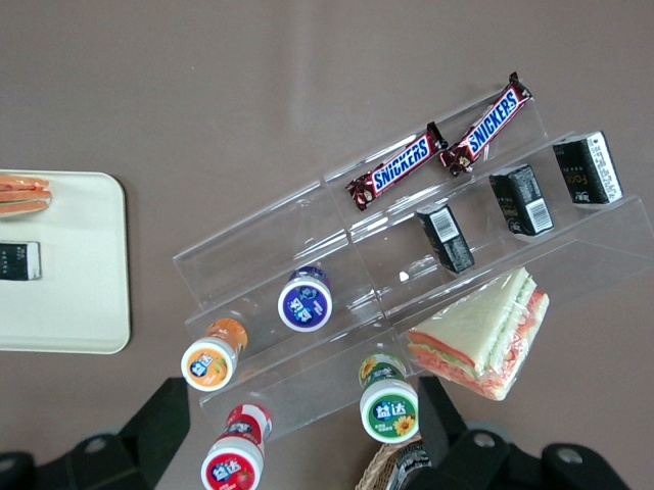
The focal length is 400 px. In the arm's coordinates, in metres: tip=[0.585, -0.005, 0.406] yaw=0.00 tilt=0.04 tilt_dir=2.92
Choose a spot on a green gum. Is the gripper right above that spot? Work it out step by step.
Green gum: at (388, 409)
Spot straight below the gripper: (336, 248)
Error right in the image ~ 0.051 m
Error up in the image ~ -0.118 m
Image right, in the arm's axes = (cos(yaw), sin(yaw)) = (cos(0.00), sin(0.00)) = (1.000, 0.000)
Image up, in the arm's axes = (-sin(yaw), cos(yaw)) = (0.000, 1.000)
Move = error right * image right + error up * image up = 0.051 * (1.000, 0.000) + (-0.118) * (0.000, 1.000) = (0.051, -0.118) m
New position = tip + move = (0.585, -0.005) + (0.051, -0.118) = (0.636, -0.123) m
Distance to move = sqrt(0.051**2 + (-0.118)**2) = 0.129 m
Lined up (within 0.02 m)? 0.129 >= 0.02, so no
